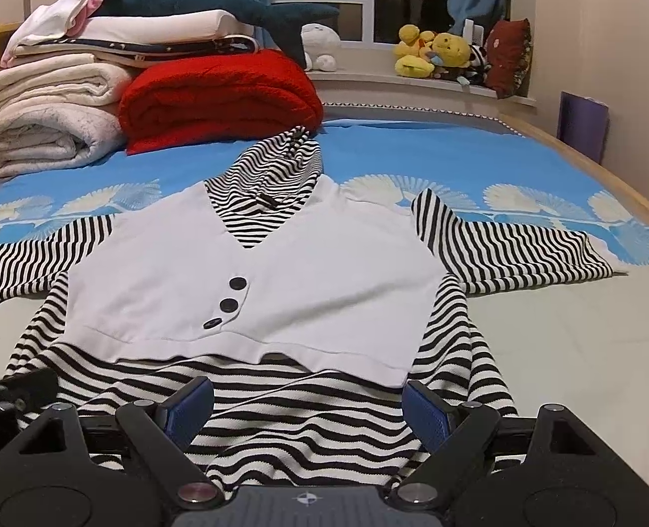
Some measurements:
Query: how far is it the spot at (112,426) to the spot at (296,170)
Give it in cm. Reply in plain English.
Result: Measured in 3D, the distance from the spot at (112,426) to the spot at (296,170) is 73 cm.
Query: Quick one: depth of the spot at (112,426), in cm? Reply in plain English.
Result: The spot at (112,426) has a depth from the camera of 7 cm.
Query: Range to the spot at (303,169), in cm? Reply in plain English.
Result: The distance between the lens and the spot at (303,169) is 77 cm.
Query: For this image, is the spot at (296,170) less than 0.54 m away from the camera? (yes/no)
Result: No.
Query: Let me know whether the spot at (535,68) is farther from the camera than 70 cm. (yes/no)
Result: Yes.
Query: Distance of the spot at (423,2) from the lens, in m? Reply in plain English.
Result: Seen from the camera, the spot at (423,2) lies at a depth of 1.77 m.
